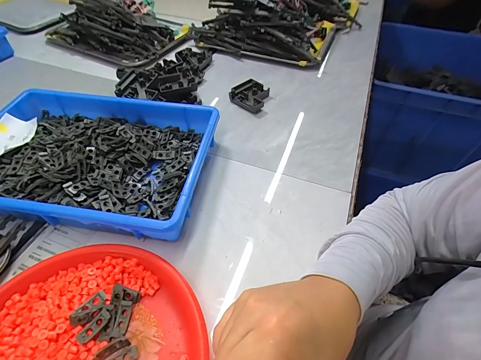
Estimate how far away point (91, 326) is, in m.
0.279
